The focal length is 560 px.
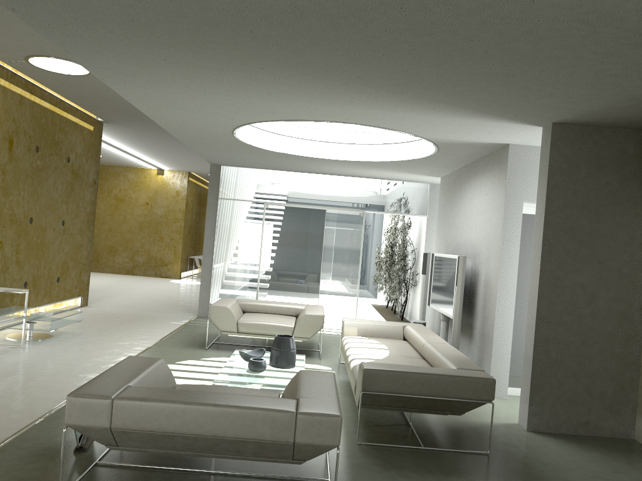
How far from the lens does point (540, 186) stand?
16.3 ft

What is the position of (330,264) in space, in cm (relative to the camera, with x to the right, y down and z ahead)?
(16, 43, 980)

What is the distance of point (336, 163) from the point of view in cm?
839

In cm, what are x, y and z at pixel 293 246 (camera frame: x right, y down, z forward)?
(-49, 10, 979)

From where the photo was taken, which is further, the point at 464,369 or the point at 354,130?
the point at 354,130

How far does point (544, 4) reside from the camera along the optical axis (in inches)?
103

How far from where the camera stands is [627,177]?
15.9 feet

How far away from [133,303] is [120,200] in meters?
7.01

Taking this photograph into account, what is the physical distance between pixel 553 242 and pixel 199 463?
3395 millimetres

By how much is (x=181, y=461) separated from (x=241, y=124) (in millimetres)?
3661

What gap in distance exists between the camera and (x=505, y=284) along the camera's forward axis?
589 cm

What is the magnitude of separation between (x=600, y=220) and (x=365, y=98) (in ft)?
7.61

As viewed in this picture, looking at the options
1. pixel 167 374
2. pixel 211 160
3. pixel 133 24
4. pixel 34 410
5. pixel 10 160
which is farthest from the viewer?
pixel 211 160

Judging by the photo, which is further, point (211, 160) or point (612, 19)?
point (211, 160)

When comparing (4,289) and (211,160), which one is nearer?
(4,289)

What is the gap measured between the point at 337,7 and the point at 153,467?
2900 millimetres

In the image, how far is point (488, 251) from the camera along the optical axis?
20.7 ft

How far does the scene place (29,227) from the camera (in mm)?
7711

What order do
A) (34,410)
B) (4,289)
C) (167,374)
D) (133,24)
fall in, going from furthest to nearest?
1. (4,289)
2. (34,410)
3. (167,374)
4. (133,24)

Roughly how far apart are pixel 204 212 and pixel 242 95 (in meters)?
15.5

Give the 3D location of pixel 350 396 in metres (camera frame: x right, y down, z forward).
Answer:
(0.29, 1.54, 5.48)

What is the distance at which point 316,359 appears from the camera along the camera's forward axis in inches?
279

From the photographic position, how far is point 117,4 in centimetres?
306
